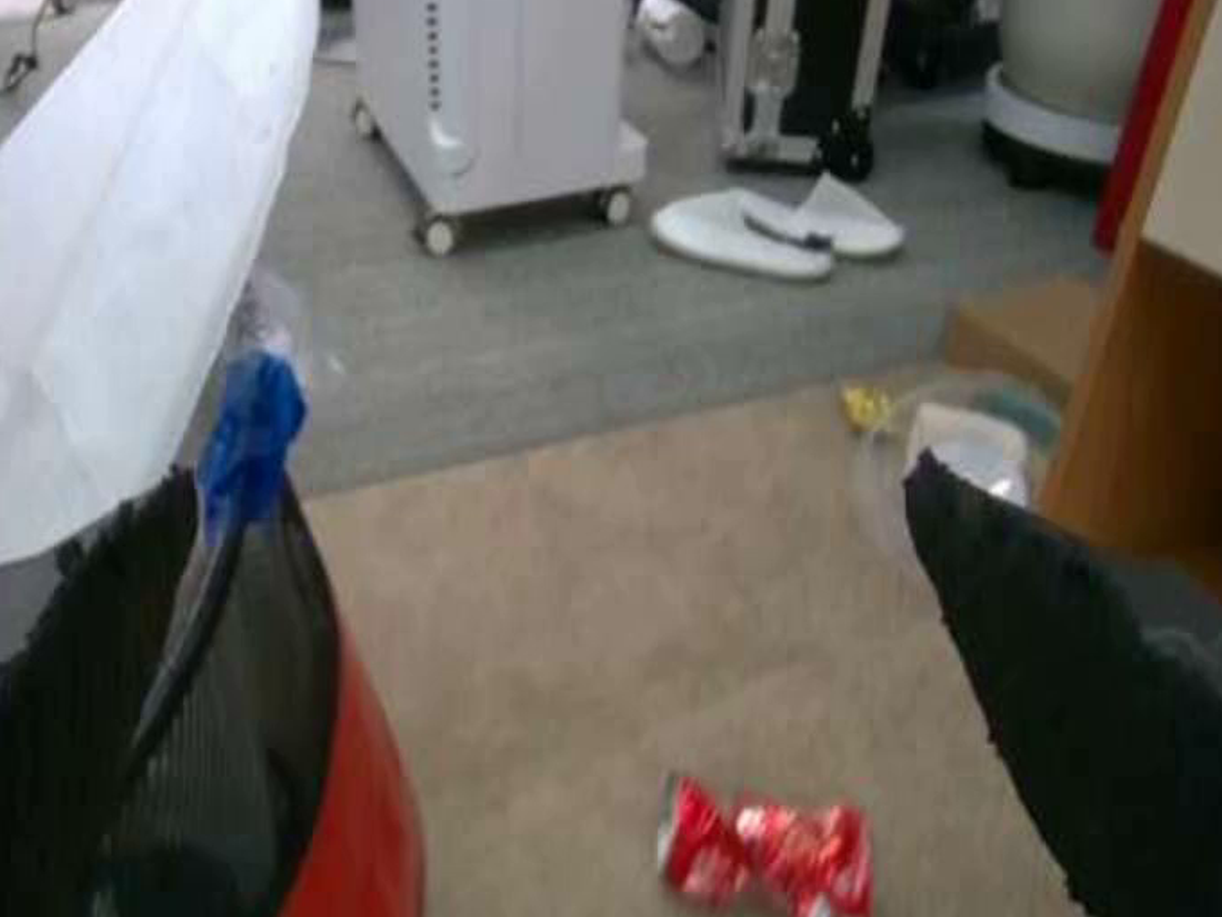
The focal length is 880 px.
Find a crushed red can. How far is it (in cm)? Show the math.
Pixel: (800, 860)
Edge pixels: (659, 840), (869, 877)
Apparent size = sqrt((869 - 659)^2 + (877 - 840)^2) = 213 px
Physical size: about 12.7 cm
Depth = focal length * physical size / apparent size = 880 * 12.7 / 213 = 52.5 cm
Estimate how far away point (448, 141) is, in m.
1.201
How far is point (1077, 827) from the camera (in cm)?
9.3
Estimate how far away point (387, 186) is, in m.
1.487
